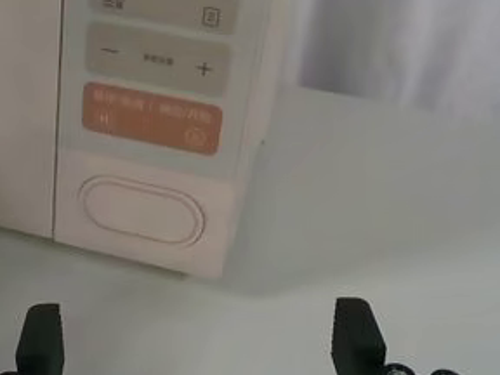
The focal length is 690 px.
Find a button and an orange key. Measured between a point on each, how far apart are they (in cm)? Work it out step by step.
Button: pixel (141, 210), depth ≈ 30.5 cm
Orange key: pixel (151, 118), depth ≈ 28.5 cm
Difference across the image ≈ 4.2 cm
Depth difference = 30.5 - 28.5 = 2.0 cm
Total distance = √(difference across the image² + depth difference²) = √(4.2² + 2.0²) = 4.7 cm
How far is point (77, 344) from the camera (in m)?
0.288
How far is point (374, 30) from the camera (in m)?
0.613
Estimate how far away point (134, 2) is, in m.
0.267
